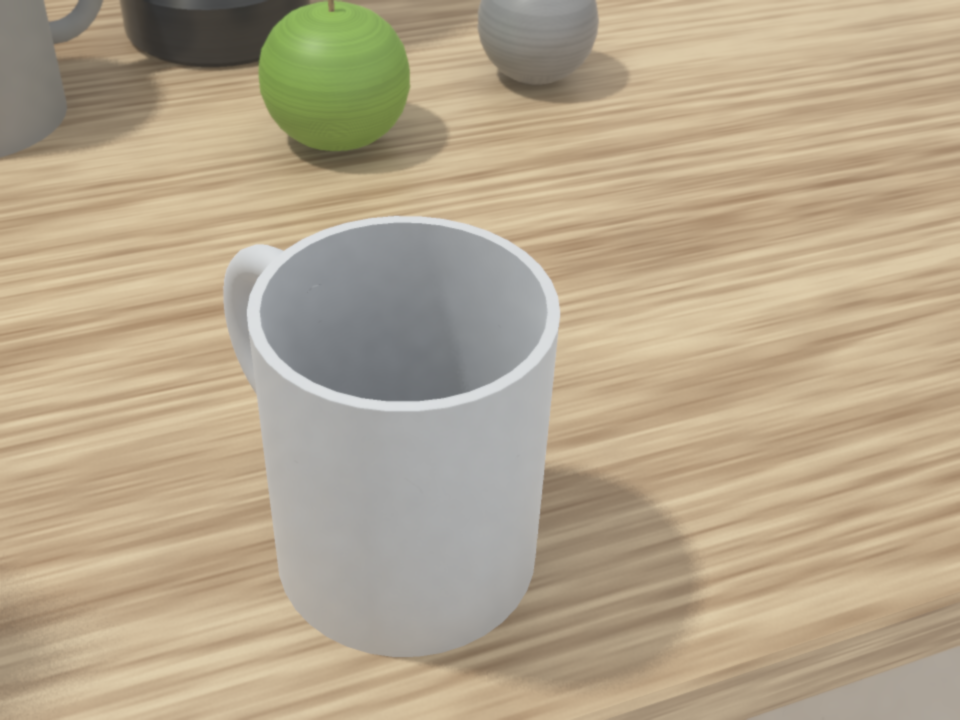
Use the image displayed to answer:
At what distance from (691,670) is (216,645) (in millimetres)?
128

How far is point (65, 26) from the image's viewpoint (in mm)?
525

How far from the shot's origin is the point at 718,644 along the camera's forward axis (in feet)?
1.05

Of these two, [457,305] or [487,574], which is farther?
[457,305]

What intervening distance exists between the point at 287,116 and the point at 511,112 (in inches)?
4.39

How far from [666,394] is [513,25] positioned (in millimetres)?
210

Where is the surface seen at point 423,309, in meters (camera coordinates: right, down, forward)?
(-0.016, -0.014, 0.327)

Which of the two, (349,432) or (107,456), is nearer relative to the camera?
(349,432)

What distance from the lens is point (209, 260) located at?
445 mm

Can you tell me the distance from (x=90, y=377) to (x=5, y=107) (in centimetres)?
15.8

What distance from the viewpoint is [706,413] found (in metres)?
0.39

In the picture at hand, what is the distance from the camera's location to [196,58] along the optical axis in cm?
55.4

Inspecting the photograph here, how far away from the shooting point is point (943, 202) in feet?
1.62

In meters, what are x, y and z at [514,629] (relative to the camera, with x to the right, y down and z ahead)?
(0.010, 0.074, 0.322)

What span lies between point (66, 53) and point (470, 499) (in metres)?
0.40

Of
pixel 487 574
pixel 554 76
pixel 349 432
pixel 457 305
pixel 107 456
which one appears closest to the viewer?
pixel 349 432

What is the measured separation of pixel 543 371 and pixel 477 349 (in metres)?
0.06

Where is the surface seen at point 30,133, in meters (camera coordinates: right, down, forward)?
(-0.192, -0.097, 0.499)

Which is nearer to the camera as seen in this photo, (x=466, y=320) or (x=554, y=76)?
(x=466, y=320)

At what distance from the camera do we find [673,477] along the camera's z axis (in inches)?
14.46

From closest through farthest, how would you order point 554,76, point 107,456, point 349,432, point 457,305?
point 349,432, point 457,305, point 107,456, point 554,76

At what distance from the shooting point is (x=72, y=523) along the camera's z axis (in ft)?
1.13

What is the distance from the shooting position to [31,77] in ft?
1.60
